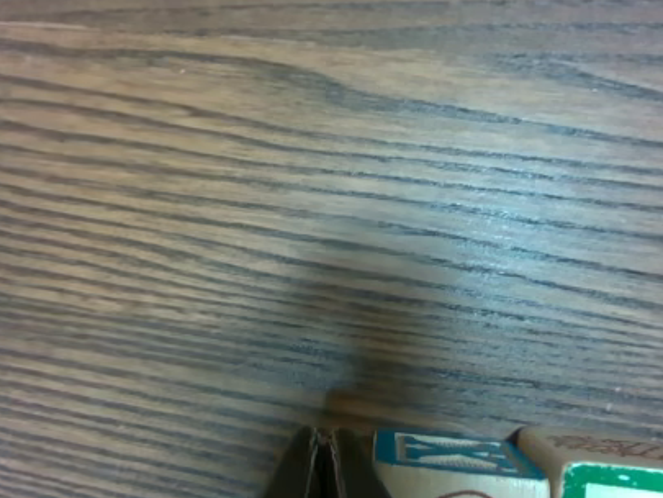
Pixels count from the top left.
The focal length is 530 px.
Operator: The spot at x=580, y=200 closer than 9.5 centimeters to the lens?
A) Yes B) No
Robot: B) No
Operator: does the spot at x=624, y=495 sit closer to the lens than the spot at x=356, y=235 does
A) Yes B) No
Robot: A) Yes
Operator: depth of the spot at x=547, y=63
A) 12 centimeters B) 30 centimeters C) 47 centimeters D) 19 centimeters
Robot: A) 12 centimeters
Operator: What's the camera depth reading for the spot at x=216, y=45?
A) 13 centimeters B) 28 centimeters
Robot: A) 13 centimeters
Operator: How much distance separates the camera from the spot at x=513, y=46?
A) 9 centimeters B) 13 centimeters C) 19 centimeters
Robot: B) 13 centimeters
